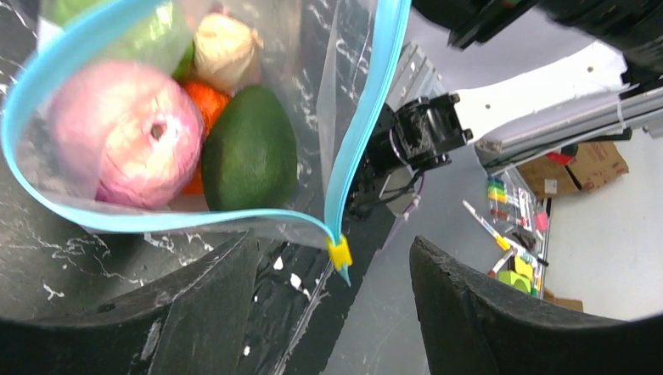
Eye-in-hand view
Operator: Report the depth value at pixel (135, 139). Answer in cm. No need to be exact.
Robot: 17cm
Operator: How far away from the viewer does pixel (335, 284) sit? Answer in cm. No need to be exact.
Robot: 45cm
Operator: Depth of pixel (564, 145) from the viewer? Answer in cm. No need to be exact.
Robot: 67cm
Operator: Which lies at a shorter distance from the camera: pixel (612, 184) or pixel (374, 309)?
Robot: pixel (374, 309)
Operator: Pixel (635, 211) is less than 500cm from camera, true? True or false?
Robot: true
